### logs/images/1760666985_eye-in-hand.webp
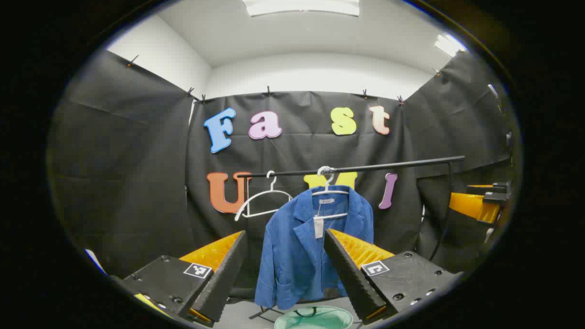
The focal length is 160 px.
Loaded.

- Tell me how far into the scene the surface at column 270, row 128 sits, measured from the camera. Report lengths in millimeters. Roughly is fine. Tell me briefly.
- Roughly 923 millimeters from the viewpoint.
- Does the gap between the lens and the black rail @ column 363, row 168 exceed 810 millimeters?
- no
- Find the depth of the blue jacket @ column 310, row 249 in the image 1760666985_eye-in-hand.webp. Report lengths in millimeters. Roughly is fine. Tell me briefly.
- Close to 381 millimeters.
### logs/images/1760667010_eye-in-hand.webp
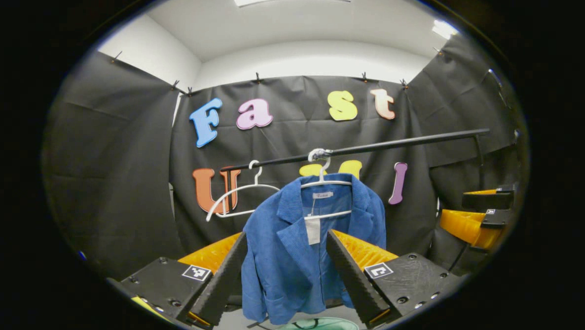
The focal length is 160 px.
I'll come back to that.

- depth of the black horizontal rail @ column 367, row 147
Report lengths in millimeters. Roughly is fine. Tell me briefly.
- Around 298 millimeters.
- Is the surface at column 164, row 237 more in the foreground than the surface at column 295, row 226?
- no
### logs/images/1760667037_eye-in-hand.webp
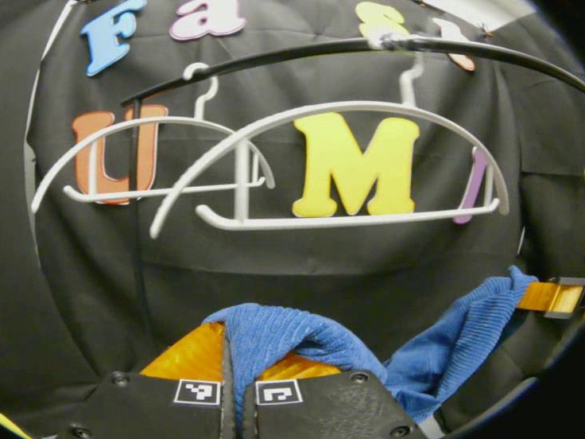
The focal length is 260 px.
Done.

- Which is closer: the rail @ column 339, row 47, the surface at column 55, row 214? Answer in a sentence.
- The rail @ column 339, row 47 is closer to the camera.
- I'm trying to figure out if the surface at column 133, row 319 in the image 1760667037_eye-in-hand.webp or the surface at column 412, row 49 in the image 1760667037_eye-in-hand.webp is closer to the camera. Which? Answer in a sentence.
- The surface at column 412, row 49 in the image 1760667037_eye-in-hand.webp is the nearer one.
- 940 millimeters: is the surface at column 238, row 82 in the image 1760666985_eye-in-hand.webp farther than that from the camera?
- yes
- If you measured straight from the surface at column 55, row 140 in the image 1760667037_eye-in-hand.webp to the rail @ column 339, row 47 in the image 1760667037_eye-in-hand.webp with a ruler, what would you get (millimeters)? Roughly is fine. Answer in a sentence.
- It's about 728 millimeters.
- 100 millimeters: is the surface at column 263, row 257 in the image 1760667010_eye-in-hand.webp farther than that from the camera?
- yes
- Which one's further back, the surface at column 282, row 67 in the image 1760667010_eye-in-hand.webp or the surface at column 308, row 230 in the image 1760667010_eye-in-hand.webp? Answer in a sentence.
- The surface at column 282, row 67 in the image 1760667010_eye-in-hand.webp is farther.
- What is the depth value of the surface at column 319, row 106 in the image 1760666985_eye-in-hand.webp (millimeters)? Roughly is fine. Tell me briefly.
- 964 millimeters, roughly.
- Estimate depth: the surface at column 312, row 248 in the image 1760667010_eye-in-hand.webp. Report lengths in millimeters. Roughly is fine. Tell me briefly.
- 326 millimeters.
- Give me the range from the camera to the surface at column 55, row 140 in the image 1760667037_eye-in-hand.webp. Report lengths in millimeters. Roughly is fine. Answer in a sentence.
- That's 426 millimeters.
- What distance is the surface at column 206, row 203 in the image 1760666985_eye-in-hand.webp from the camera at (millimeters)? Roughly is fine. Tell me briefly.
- Maybe 808 millimeters.
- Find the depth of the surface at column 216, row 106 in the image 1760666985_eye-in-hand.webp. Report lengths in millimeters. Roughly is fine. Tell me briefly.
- About 936 millimeters from the camera.
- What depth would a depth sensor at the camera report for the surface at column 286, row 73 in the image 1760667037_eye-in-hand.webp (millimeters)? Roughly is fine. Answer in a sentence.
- I'd say 509 millimeters.
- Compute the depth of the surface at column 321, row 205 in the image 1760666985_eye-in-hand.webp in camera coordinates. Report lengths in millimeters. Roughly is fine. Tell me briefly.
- 467 millimeters from the camera.
